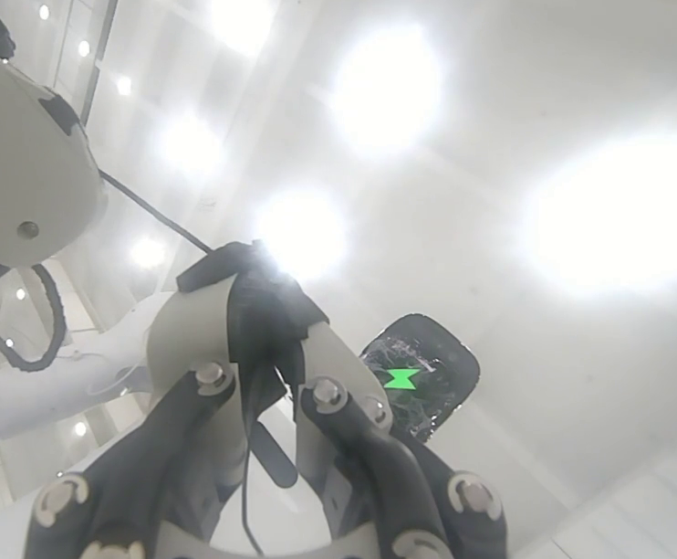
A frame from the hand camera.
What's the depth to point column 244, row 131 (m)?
From the lens, point column 244, row 131 is about 4.68 m away.
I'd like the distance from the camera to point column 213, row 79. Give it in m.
Point column 213, row 79 is at a depth of 4.70 m.
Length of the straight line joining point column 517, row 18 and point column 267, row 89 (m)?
The straight-line distance between point column 517, row 18 and point column 267, row 89 is 2.43 m.
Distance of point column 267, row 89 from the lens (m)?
Looking through the camera, point column 267, row 89 is about 4.56 m away.
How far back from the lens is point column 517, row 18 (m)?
Relative to the camera, point column 517, row 18 sits at a depth of 3.83 m.
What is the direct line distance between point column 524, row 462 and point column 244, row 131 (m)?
The direct distance between point column 524, row 462 and point column 244, row 131 works out to 4.52 m.
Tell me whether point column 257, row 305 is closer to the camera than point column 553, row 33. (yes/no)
yes
